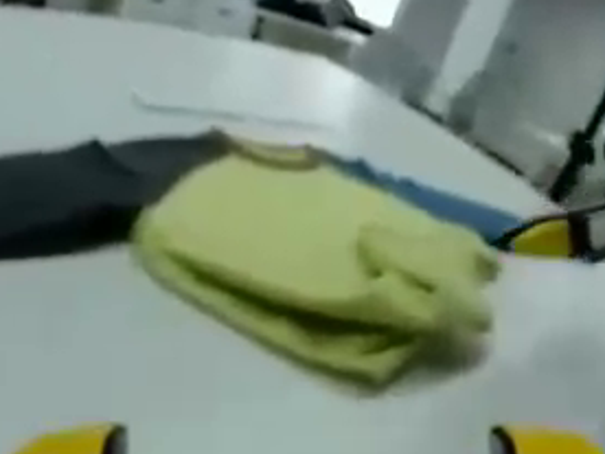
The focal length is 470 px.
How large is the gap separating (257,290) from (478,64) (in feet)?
15.138

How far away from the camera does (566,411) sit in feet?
0.905

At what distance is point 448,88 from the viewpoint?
406.3 cm

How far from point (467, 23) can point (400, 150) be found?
3.831 meters

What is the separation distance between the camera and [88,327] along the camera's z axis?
214 mm

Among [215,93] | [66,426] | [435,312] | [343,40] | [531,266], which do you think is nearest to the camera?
[66,426]

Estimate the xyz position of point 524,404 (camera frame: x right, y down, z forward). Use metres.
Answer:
(0.149, 0.118, 0.269)

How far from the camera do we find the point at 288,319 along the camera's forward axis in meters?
0.264

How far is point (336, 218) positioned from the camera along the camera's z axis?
406mm

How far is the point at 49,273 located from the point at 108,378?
82 mm

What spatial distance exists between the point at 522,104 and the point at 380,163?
4520 mm

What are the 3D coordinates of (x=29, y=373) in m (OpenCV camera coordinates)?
(-0.122, 0.065, 0.175)

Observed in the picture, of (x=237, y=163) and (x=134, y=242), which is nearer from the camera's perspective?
(x=134, y=242)

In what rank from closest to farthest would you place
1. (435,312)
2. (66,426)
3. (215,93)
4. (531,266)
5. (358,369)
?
(66,426)
(358,369)
(435,312)
(531,266)
(215,93)

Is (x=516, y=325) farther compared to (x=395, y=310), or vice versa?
(x=516, y=325)

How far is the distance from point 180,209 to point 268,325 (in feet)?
0.396

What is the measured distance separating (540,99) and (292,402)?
4908 millimetres

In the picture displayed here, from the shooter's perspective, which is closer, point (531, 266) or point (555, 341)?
point (555, 341)

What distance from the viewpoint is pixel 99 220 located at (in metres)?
0.284

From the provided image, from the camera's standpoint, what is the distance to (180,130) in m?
0.479

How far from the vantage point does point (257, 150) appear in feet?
1.552

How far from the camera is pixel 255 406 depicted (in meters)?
0.209

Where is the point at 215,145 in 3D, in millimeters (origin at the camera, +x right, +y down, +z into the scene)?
(-86, -80, 451)
